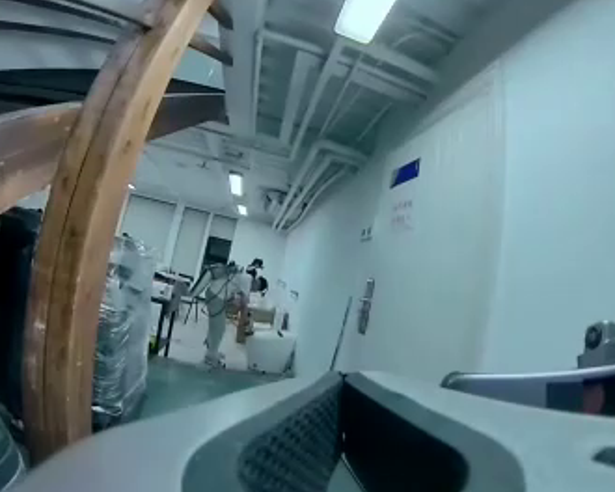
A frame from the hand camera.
Question: please estimate depth for the point at (412, 0)
Answer in a sentence.
Answer: From the viewpoint of this photo, the point at (412, 0) is 112cm away.

Question: How far does the camera sit from the point at (377, 79)? Answer in a sentence.
Answer: The point at (377, 79) lies at roughly 154cm from the camera.

Question: Of the point at (386, 185) and the point at (103, 191), which is a longer way from the camera? Answer in a sentence.
Answer: Comparing the point at (103, 191) and the point at (386, 185), the more distant object is the point at (386, 185).

Question: Quick one: depth of the point at (532, 321)? Answer in a sentence.
Answer: Relative to the camera, the point at (532, 321) sits at a depth of 64cm.

Question: Does the point at (368, 103) lie beyond 87cm of the camera?
Answer: Yes

Question: Estimate the camera's range to the point at (412, 107). Answer in a sentence.
Answer: The point at (412, 107) lies at roughly 171cm from the camera.

Question: How far off is the point at (377, 79) from the point at (386, 185)? Answer in a sentence.
Answer: A straight line from the point at (386, 185) to the point at (377, 79) would be 68cm long.

